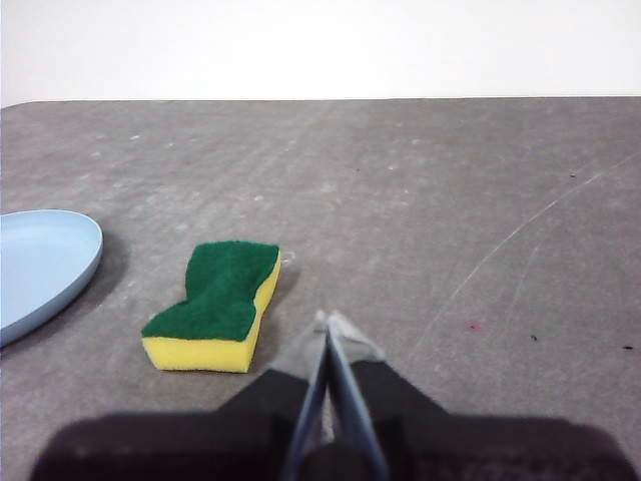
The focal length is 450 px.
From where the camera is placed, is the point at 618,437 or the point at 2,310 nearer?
the point at 618,437

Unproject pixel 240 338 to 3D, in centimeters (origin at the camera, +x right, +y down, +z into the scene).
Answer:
(-5.1, 5.7, 26.1)

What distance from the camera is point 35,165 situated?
0.62m

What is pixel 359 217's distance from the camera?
0.43m

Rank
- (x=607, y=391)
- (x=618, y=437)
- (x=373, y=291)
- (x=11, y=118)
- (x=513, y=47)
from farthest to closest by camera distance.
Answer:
(x=11, y=118), (x=513, y=47), (x=373, y=291), (x=607, y=391), (x=618, y=437)

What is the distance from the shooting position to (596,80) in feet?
2.22

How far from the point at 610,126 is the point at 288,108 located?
0.47 metres

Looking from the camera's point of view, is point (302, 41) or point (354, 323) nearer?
point (354, 323)

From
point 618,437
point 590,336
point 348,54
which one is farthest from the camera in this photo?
point 348,54

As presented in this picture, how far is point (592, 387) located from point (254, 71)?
729 millimetres

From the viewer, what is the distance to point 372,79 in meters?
0.76

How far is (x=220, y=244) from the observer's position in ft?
1.11

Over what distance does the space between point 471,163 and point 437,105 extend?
0.23 meters

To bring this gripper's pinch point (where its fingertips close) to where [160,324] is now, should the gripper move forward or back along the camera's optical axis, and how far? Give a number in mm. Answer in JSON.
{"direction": "forward", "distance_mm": 137}

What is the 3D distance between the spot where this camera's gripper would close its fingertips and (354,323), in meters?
0.18

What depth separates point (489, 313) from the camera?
308mm

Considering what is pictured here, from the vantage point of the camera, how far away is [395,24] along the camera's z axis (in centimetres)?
70.7

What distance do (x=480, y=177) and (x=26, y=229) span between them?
1.499ft

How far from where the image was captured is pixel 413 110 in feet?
2.29

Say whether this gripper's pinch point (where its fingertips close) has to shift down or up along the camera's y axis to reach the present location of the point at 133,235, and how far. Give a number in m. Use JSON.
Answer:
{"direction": "up", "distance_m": 0.029}

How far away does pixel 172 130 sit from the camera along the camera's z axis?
0.71 metres

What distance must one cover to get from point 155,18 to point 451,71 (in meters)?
0.52

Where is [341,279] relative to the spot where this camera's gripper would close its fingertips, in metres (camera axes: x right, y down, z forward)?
(0.010, 0.005, 0.220)

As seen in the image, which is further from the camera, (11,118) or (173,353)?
(11,118)

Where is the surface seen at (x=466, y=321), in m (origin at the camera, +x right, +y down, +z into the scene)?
(0.092, 0.055, 0.304)

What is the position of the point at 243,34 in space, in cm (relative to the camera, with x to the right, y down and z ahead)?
(-14.5, -35.1, 77.7)

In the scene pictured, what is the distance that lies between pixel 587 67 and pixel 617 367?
1.860 ft
